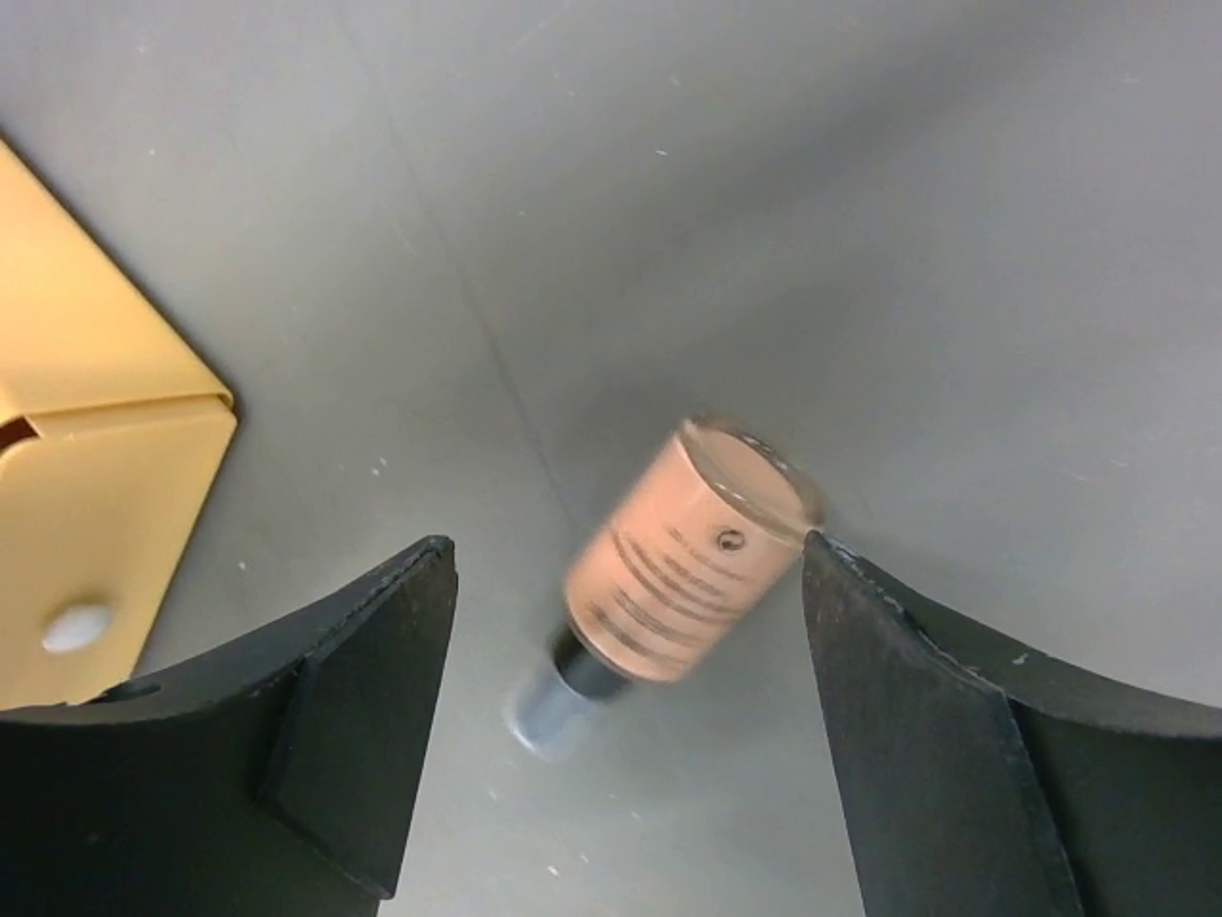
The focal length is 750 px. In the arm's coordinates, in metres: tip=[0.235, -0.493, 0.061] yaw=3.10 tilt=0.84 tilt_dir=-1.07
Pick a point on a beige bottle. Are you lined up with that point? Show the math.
Beige bottle: at (678, 566)
Where the gripper would land if lowered straight down: (651, 542)
Error right in the image ~ 0.006 m
Error up in the image ~ -0.005 m
Image right, in the arm's axes = (cos(yaw), sin(yaw)) = (cos(3.10), sin(3.10)) = (-0.999, 0.042)
Image up, in the arm's axes = (-sin(yaw), cos(yaw)) = (-0.042, -0.999)
Move = error right * image right + error up * image up = 0.006 * (-0.999, 0.042) + (-0.005) * (-0.042, -0.999) = (-0.006, 0.005) m
New position = tip + move = (0.235, -0.493) + (-0.006, 0.005) = (0.229, -0.488) m
Length of the move = sqrt((-0.006)**2 + 0.005**2) = 0.008 m
Lined up (within 0.02 m)? 0.008 < 0.02, so yes
